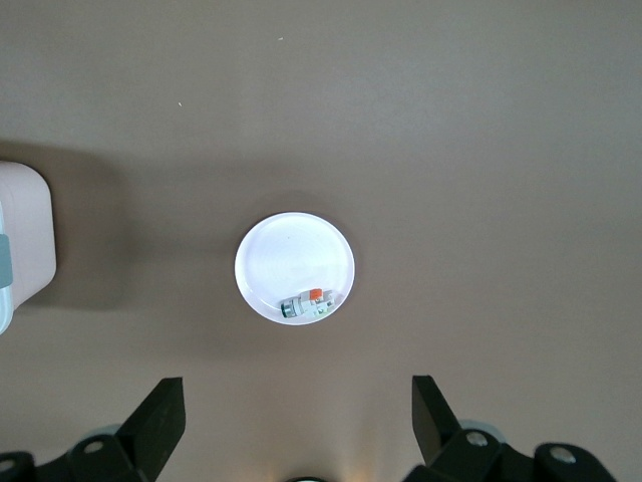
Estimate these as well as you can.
**For my lab report, what is the width of the pink plate?**
0.182 m

**Can you estimate how far the box at pixel (19, 241) is from the pink plate at pixel (292, 257)?**
0.363 m

**How far back from the lens is the box?**
0.496 m

